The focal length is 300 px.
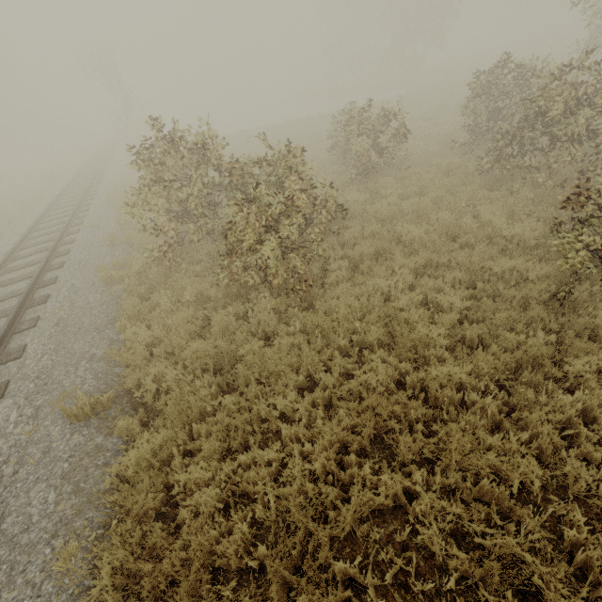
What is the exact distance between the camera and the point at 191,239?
24.9 feet

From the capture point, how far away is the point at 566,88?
23.6 ft

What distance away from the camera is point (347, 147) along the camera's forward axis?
36.6 feet

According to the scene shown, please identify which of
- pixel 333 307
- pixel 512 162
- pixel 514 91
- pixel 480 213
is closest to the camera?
pixel 333 307

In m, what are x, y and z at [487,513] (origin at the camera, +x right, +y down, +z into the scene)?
(1.97, 2.24, 3.18)

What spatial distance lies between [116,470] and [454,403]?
15.4ft

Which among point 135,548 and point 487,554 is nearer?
point 487,554

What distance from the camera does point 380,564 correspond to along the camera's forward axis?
3.11 meters

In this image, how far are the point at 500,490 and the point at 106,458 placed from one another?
4.89m

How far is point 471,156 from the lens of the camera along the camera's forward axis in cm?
1138

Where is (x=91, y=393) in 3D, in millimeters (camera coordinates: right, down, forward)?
(-3487, 1544, 5016)

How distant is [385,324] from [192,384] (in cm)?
347

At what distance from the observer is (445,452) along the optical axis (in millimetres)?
3434

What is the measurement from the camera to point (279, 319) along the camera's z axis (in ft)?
19.1

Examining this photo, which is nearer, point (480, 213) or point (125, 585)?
point (125, 585)

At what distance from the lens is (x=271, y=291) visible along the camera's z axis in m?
6.77

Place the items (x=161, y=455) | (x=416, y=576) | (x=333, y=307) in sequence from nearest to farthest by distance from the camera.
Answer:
(x=416, y=576) → (x=161, y=455) → (x=333, y=307)

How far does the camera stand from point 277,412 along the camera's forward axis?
414 centimetres

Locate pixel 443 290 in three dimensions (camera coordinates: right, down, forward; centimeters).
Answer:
(282, -21, 596)

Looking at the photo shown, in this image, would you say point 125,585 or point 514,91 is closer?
point 125,585

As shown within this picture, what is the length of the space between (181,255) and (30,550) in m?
6.66
